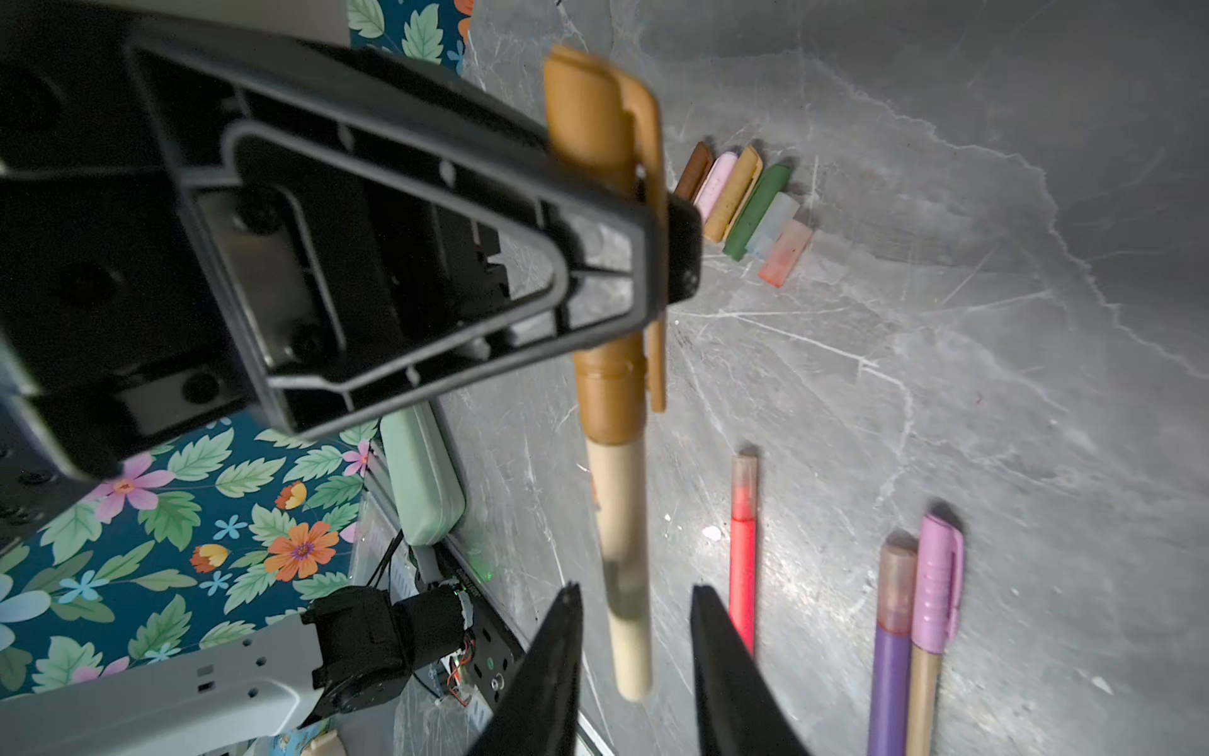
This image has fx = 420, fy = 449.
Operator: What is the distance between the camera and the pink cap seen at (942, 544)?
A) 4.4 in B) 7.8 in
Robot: B) 7.8 in
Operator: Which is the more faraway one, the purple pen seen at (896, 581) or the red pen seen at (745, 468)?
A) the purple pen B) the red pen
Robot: B) the red pen
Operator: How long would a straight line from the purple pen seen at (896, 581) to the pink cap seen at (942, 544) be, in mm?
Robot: 28 mm
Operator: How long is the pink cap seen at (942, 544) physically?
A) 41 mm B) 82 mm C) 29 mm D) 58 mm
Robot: D) 58 mm
